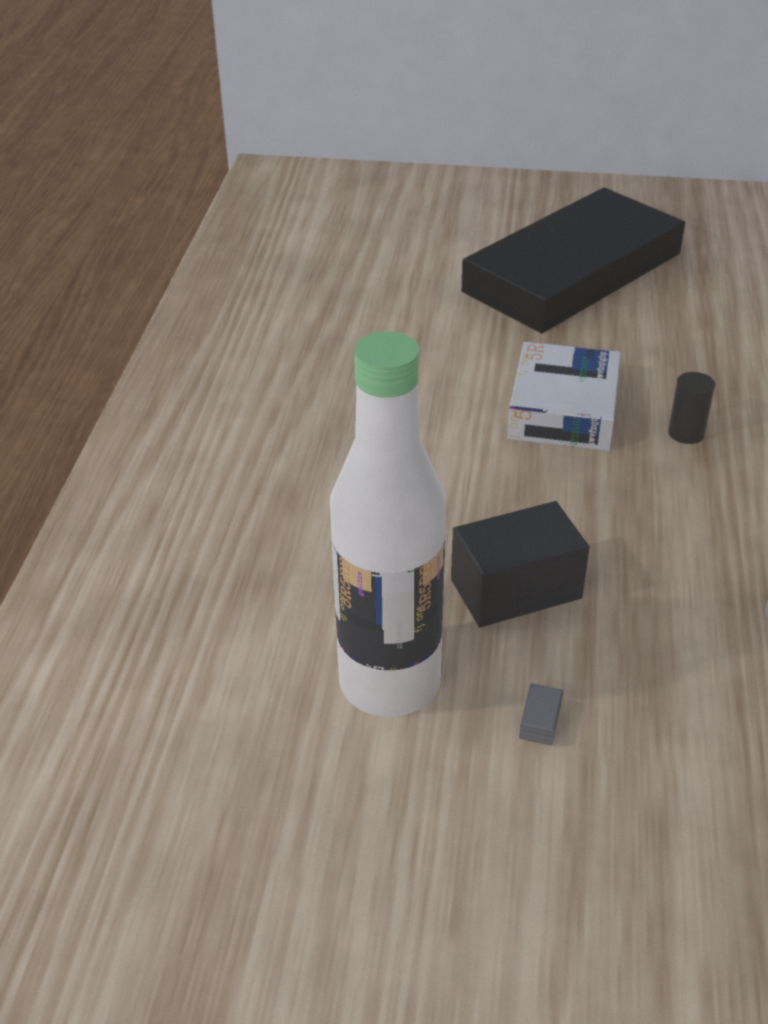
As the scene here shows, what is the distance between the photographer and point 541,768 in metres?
0.669

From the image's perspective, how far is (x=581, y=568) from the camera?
2.445 feet

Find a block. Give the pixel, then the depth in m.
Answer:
[541,714], 0.679 m

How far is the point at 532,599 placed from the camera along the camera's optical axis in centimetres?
74.7

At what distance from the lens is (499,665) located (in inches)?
28.56

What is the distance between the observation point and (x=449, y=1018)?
0.564m

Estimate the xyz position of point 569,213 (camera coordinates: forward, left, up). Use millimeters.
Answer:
(1075, -164, 263)

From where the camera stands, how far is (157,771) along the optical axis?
0.670 metres

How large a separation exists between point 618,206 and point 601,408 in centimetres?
29.8

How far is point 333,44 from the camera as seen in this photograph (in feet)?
3.804

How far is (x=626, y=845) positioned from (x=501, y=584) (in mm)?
171

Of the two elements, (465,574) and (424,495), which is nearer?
(424,495)

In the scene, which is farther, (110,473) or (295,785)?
(110,473)

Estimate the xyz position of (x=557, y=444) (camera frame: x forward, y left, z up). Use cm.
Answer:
(88.2, -12.5, 4.9)

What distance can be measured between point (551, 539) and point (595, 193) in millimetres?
485

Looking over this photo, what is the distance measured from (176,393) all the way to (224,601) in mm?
231

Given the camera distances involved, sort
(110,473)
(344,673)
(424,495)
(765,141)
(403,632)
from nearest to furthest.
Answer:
(424,495), (403,632), (344,673), (110,473), (765,141)

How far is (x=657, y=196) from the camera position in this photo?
1.168 m
